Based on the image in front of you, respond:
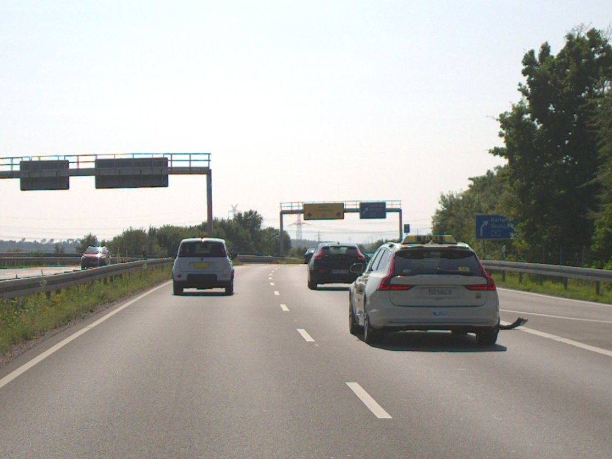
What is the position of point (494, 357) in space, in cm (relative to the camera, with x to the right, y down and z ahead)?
(236, 160, 2376)

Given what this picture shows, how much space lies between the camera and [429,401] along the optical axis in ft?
56.6

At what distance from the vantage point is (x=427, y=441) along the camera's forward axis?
13974 millimetres

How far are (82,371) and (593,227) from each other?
166 ft

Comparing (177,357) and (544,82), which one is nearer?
(177,357)

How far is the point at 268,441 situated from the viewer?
13.8m

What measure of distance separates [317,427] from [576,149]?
5684cm

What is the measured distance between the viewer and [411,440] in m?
14.1

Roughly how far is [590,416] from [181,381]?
4.92 metres

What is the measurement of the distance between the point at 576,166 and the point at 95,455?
57.7 metres

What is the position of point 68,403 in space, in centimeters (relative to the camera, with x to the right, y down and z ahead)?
(-209, 152, 1649)

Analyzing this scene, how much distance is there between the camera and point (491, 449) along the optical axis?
44.4 ft

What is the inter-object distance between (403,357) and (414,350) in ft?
4.38

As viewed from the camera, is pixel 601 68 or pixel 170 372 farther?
pixel 601 68

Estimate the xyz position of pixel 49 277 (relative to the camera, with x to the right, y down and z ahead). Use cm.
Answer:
(-457, 86, 3344)

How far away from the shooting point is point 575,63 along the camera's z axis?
71473 millimetres

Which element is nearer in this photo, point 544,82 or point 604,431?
point 604,431

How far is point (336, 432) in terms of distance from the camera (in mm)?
14441

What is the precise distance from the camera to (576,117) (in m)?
68.6

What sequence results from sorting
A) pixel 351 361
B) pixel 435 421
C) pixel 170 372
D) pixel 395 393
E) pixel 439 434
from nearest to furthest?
pixel 439 434, pixel 435 421, pixel 395 393, pixel 170 372, pixel 351 361

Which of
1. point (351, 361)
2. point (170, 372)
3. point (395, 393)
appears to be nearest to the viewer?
point (395, 393)

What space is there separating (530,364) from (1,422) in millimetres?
9243

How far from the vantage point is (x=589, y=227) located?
2742 inches
